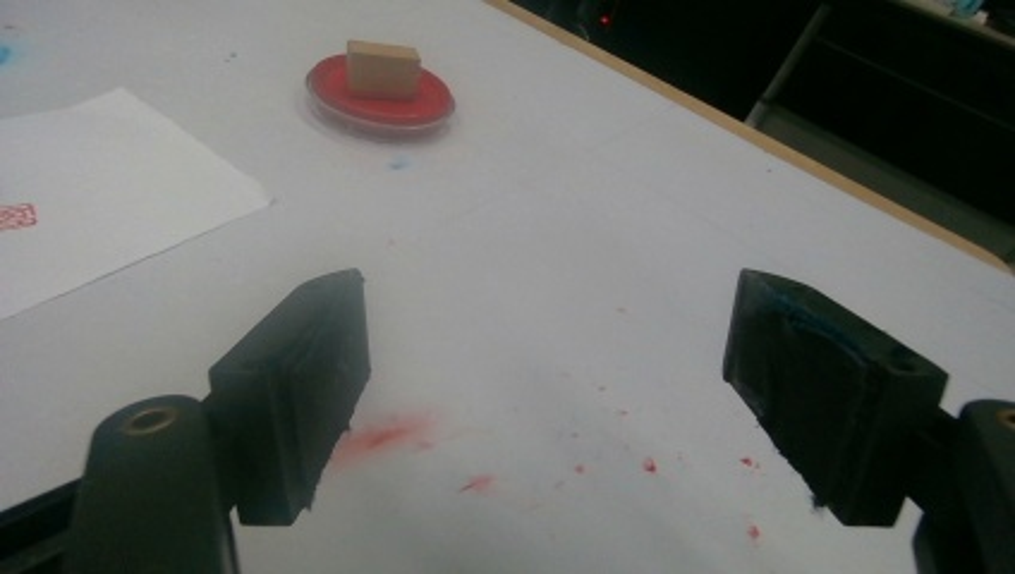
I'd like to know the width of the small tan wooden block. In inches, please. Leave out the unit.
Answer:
1.4
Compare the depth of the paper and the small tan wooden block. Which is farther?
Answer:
small tan wooden block
